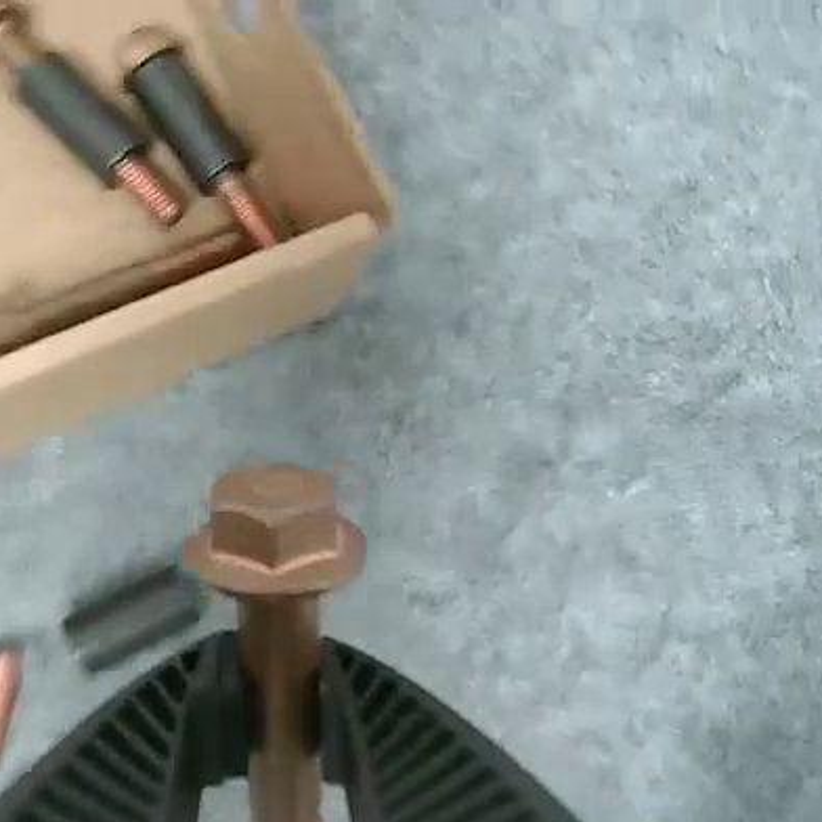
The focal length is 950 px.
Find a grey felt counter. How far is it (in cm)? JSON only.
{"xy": [669, 422], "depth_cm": 24.6}
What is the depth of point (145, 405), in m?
0.223
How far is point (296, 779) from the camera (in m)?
0.129
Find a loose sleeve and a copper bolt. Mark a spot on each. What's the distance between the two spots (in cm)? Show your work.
Loose sleeve: at (135, 615), depth ~ 23.0 cm
Copper bolt: at (273, 632), depth ~ 12.0 cm
Difference in the image plane ~ 4.0 cm
Depth difference = 23.0 - 12.0 = 11.0 cm
Straight-line distance = sqrt(difference in the image plane**2 + depth difference**2) = sqrt(4.0**2 + 11.0**2) = 11.7 cm
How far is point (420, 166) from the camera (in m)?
0.225
